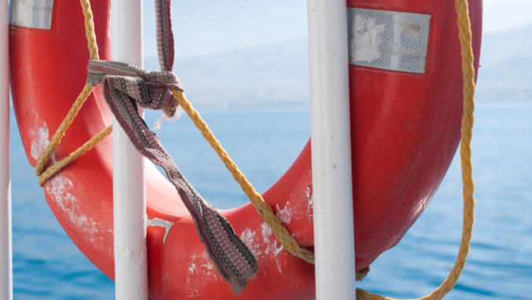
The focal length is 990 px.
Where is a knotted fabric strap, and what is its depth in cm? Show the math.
Location: (148, 144)
Edge pixels: (111, 61), (245, 285)
Apparent size = √((245 - 111)² + (285 - 61)²) = 261 px
Actual size ≈ 29.3 cm
Depth = focal length × actual size / apparent size = 990 × 29.3 / 261 = 111.1 cm
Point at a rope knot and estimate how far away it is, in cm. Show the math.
Location: (137, 84)
Edge pixels: (88, 66), (177, 103)
Apparent size = √((177 - 88)² + (103 - 66)²) = 96 px
Actual size ≈ 11.1 cm
Depth = focal length × actual size / apparent size = 990 × 11.1 / 96 = 114.5 cm
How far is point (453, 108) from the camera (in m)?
1.029
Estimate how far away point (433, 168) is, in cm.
103.9
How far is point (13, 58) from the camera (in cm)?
131.8
